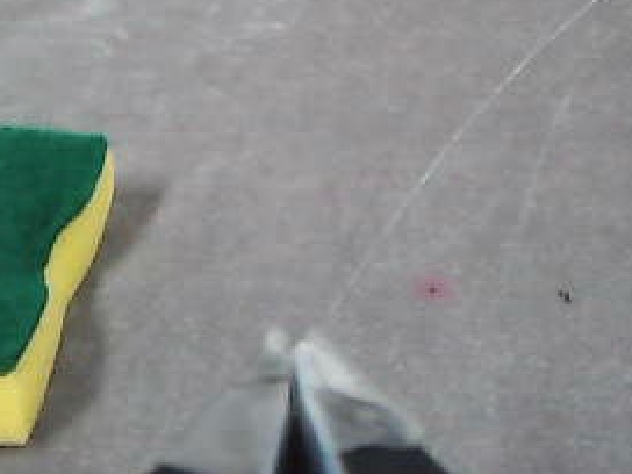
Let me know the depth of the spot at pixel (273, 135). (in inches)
14.7 inches.
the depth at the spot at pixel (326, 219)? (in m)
0.334 metres.
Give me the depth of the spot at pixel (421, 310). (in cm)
29.9 centimetres.
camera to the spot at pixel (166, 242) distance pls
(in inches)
13.1 inches.
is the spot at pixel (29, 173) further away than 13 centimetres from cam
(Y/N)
Y.
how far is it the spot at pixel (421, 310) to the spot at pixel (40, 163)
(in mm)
122 millimetres.
